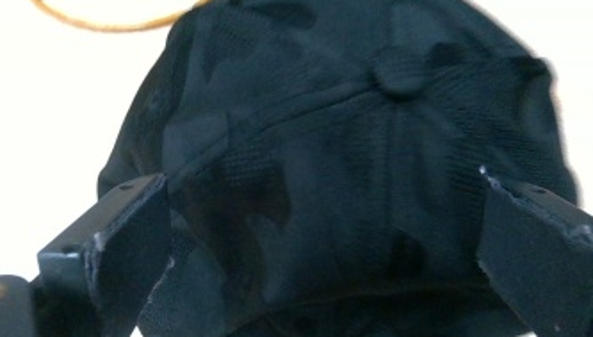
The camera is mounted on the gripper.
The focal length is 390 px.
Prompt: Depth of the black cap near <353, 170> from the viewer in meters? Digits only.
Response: 0.091

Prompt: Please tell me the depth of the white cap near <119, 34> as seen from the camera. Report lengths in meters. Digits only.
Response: Not in this picture

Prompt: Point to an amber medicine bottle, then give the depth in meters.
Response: Not found

